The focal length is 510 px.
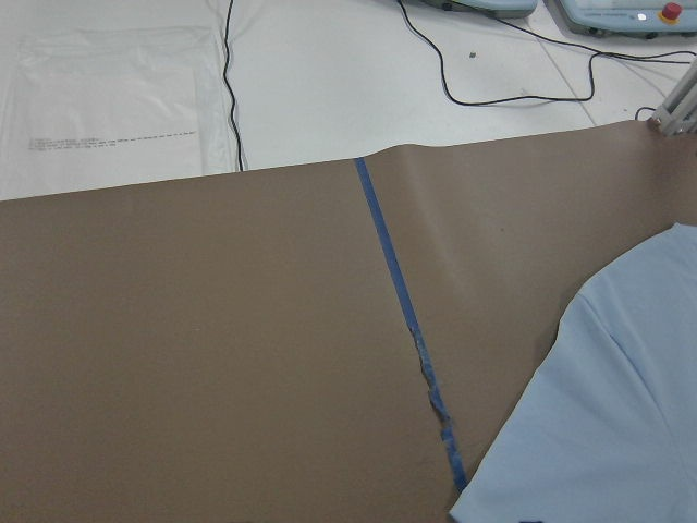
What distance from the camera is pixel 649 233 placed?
1.724 feet

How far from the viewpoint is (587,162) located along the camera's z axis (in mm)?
568

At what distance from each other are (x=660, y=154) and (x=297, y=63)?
0.503 meters

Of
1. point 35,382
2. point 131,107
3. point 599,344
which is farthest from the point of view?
point 131,107

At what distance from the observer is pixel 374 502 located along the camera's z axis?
1.212ft

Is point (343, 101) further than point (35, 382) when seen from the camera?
Yes

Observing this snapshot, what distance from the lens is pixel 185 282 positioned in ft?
1.457

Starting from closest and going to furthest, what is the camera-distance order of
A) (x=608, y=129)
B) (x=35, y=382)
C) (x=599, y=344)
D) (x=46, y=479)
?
(x=46, y=479), (x=35, y=382), (x=599, y=344), (x=608, y=129)

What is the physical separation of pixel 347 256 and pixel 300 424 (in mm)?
159

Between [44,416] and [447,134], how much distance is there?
585mm

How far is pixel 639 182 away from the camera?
0.560 metres

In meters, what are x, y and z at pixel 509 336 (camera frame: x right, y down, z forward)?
(0.142, 0.063, 0.449)

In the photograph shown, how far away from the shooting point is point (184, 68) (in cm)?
73.1

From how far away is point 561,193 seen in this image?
0.541 meters

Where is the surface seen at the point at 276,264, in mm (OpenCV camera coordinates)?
(-67, 0, 463)

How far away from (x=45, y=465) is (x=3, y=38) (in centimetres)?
66.4

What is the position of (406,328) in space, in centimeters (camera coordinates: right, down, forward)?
(5.0, 5.6, 44.3)

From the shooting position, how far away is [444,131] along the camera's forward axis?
2.371ft

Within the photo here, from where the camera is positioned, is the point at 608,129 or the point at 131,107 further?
the point at 131,107

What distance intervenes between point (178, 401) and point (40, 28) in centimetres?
66.3

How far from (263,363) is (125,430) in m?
0.112

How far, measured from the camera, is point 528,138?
578 mm

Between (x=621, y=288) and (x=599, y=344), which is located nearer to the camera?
(x=599, y=344)
